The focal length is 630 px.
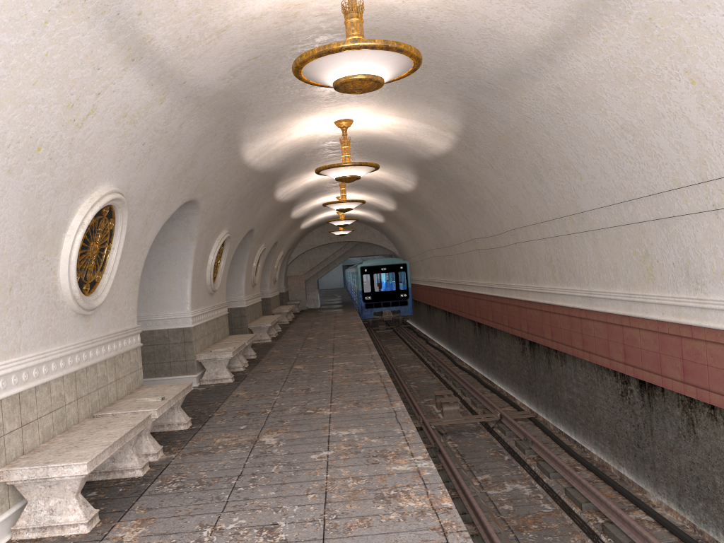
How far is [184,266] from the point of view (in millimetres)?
10176

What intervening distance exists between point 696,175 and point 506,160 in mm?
3761

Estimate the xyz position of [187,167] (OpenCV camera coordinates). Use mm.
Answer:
(-2118, -1262, 7589)

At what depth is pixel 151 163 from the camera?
6.51 meters

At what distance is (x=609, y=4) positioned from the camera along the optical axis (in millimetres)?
4425

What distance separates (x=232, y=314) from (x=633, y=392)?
440 inches

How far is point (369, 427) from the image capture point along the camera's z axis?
6725mm

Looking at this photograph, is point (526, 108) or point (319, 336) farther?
point (319, 336)

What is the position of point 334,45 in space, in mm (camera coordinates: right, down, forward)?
(-190, -1575, 4373)

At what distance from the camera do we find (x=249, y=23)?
534 cm

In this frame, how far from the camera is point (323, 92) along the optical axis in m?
8.03

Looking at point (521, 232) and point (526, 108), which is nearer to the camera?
point (526, 108)

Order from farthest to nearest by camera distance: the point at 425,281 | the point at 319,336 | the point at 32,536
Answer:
the point at 425,281 > the point at 319,336 > the point at 32,536

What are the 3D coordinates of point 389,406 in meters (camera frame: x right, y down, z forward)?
(0.33, 1.65, 7.64)

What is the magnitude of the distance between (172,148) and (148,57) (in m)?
1.97

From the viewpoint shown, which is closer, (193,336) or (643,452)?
(643,452)

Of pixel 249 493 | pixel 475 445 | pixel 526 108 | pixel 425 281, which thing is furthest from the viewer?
pixel 425 281

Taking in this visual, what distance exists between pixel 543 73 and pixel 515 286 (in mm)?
5701

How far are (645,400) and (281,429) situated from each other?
400 centimetres

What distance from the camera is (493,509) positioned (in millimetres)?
7142

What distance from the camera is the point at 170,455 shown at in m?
6.21

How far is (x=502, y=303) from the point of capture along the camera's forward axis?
12.2 m

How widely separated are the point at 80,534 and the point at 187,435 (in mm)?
2593
